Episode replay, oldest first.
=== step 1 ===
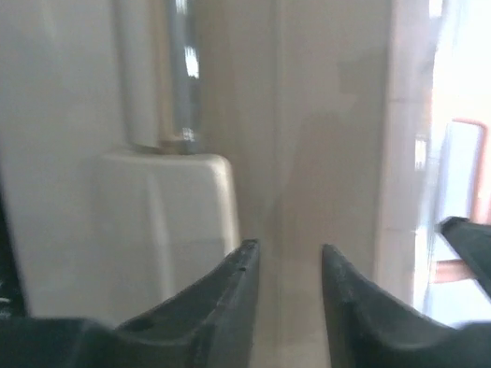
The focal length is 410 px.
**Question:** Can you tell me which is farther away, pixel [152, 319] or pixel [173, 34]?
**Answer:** pixel [173, 34]

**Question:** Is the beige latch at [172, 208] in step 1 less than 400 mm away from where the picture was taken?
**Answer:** yes

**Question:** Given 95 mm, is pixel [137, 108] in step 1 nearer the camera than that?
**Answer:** no

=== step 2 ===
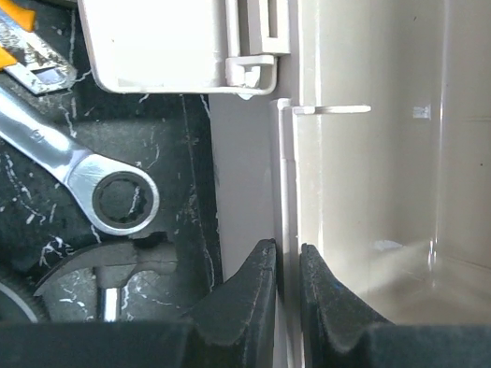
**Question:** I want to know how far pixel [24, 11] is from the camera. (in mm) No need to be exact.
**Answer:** 181

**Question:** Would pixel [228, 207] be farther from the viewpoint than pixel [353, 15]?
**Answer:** no

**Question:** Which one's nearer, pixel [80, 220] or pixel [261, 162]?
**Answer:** pixel [261, 162]

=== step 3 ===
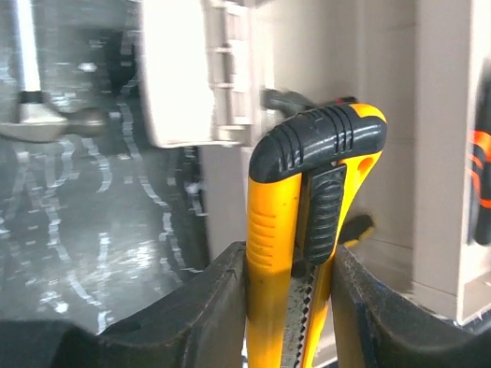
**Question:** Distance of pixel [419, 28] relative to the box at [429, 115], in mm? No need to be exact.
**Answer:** 64

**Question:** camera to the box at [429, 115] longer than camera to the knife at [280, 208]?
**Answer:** yes

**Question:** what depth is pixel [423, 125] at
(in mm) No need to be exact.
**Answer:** 291

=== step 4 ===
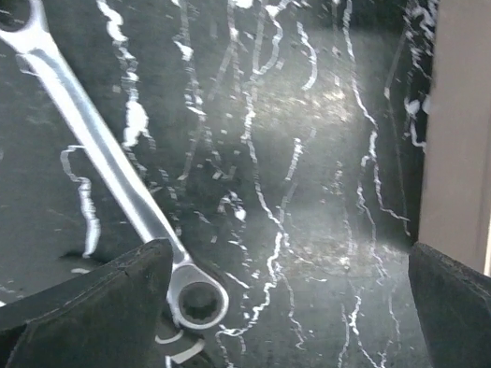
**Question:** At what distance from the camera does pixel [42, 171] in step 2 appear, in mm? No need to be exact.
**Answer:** 201

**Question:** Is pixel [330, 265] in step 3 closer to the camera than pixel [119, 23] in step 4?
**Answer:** yes

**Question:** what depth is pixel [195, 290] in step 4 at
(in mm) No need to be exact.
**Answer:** 263

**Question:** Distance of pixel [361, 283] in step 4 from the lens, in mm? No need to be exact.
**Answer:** 267

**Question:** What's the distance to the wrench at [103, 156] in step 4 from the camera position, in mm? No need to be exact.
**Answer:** 254

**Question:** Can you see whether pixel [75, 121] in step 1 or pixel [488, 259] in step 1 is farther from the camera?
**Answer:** pixel [488, 259] in step 1

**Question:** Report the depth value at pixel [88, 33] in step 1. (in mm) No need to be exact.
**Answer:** 176

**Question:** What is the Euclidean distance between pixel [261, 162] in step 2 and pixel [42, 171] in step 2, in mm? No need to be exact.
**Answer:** 112

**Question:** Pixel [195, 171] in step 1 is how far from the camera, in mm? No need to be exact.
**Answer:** 176

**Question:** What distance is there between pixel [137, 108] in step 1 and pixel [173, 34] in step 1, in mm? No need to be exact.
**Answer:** 35

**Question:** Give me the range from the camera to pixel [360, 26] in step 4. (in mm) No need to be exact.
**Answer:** 249

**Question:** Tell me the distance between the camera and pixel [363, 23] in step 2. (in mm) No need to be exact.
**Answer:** 239

